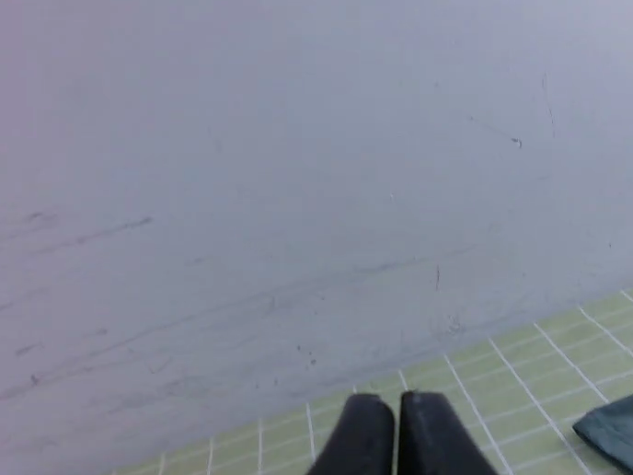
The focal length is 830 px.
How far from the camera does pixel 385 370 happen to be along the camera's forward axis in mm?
805

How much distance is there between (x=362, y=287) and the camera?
0.78 m

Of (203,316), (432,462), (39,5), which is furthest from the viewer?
(203,316)

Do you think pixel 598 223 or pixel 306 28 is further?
pixel 598 223

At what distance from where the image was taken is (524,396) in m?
0.68

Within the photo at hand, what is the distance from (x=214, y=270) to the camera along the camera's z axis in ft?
2.46

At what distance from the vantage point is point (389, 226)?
76.4cm

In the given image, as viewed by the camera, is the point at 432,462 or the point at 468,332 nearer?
the point at 432,462

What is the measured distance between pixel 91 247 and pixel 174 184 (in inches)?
3.49

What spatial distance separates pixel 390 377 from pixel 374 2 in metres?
0.35

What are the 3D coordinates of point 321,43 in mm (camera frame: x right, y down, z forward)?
(4, -160, 691)

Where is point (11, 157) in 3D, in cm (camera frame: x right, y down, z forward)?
(-24.2, -6.3, 68.5)

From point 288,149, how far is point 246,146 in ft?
0.12

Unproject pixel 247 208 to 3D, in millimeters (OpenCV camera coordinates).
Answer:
(-60, -25, 733)

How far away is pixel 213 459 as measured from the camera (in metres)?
0.75

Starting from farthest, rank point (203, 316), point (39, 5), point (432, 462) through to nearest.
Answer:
point (203, 316) → point (39, 5) → point (432, 462)

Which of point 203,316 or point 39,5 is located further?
point 203,316

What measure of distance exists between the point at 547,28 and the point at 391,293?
28.1 cm

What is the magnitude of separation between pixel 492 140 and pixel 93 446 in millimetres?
462

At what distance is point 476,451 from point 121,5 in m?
0.62

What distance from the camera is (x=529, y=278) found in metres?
0.81

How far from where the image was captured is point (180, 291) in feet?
2.46

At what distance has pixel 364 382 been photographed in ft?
2.64
